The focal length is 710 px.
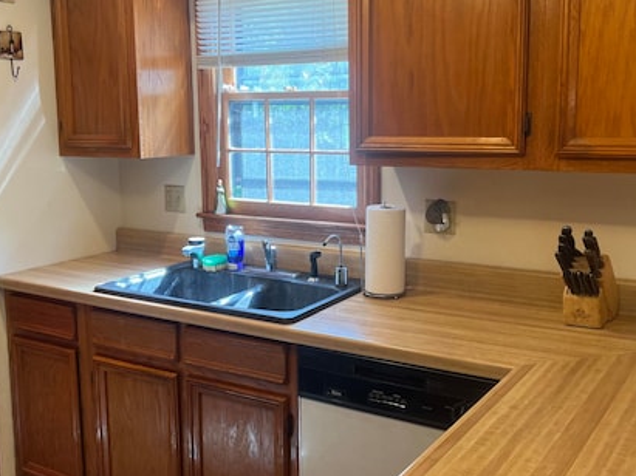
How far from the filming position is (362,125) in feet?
7.18

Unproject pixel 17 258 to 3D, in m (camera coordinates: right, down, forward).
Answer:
(-1.20, 0.08, 2.88)

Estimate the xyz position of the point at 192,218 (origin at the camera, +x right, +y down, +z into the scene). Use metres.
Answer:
(-0.54, -0.08, 3.07)

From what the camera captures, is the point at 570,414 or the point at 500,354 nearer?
the point at 570,414

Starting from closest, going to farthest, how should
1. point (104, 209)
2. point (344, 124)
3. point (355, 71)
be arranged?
point (355, 71) < point (344, 124) < point (104, 209)

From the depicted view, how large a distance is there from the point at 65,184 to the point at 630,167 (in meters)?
2.24

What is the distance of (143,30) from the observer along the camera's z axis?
2691mm

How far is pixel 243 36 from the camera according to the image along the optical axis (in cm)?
278

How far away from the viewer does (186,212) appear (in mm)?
3086

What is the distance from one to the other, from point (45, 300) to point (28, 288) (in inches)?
3.2

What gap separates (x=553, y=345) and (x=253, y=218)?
141cm

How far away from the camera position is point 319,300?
2.49 m

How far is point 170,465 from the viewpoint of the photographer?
2.46 m

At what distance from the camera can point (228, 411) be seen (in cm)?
228

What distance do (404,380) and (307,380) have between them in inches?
12.8

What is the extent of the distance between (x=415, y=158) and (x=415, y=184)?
339 mm

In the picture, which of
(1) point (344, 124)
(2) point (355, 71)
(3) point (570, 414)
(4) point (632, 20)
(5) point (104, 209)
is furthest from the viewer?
(5) point (104, 209)

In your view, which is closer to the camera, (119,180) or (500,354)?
(500,354)

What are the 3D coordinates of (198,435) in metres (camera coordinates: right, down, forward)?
(-0.39, 0.64, 2.37)

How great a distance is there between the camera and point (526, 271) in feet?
7.43

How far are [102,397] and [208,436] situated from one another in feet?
1.63

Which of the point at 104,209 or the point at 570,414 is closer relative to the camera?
the point at 570,414

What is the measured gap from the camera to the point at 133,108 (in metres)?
2.72
